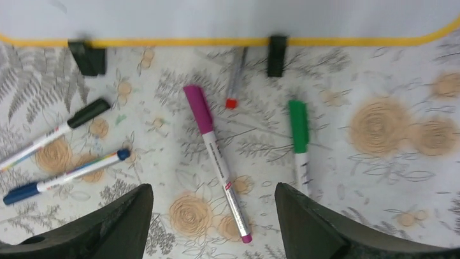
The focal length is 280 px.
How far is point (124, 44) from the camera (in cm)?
21.5
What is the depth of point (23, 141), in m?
0.268
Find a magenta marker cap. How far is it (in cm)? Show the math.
Location: (194, 92)
Opposite edges: (191, 84), (209, 131)
Apparent size = √((209 − 191)² + (131 − 84)²) = 50 px
Physical size ≈ 4.1 cm
Distance from the camera = focal length × physical size ÷ apparent size = 280 × 4.1 ÷ 50 = 23.0 cm
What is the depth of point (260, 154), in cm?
23.1
